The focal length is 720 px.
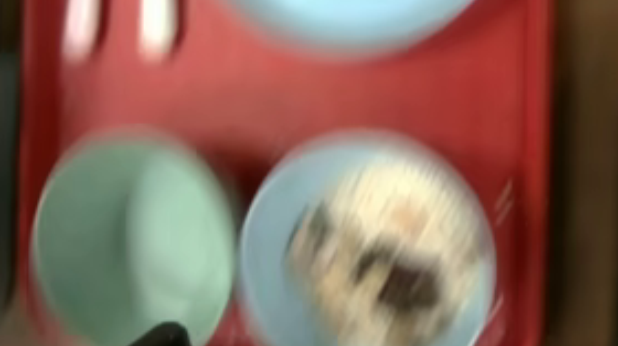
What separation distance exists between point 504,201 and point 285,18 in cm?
14.3

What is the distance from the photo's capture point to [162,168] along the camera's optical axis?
40.5 centimetres

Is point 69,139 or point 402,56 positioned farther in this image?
point 69,139

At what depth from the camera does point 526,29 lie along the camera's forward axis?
0.324m

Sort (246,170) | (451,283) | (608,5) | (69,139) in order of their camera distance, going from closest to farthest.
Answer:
(608,5), (451,283), (246,170), (69,139)

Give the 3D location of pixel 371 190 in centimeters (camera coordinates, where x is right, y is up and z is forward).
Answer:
(3.2, -0.8, 35.6)

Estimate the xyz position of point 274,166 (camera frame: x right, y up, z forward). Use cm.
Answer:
(-1.6, 0.4, 38.7)

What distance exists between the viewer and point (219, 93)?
1.301 ft

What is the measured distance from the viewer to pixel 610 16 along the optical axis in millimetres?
311

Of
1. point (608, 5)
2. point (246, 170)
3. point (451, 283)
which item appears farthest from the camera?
point (246, 170)

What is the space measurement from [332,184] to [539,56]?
0.119 meters

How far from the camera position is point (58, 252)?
0.402 meters

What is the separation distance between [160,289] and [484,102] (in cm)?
20.9

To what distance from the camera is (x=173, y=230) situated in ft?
1.353

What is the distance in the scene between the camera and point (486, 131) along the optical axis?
33.8 cm

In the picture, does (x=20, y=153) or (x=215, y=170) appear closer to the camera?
(x=215, y=170)

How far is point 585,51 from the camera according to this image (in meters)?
0.316

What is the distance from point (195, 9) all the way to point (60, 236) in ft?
0.459

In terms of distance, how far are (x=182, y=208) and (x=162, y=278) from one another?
1.67 inches

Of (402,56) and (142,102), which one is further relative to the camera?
(142,102)

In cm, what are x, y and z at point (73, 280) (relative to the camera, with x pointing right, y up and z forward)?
(-12.2, -5.6, 40.6)

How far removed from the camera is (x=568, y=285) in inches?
13.03

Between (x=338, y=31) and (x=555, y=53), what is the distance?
0.107 metres
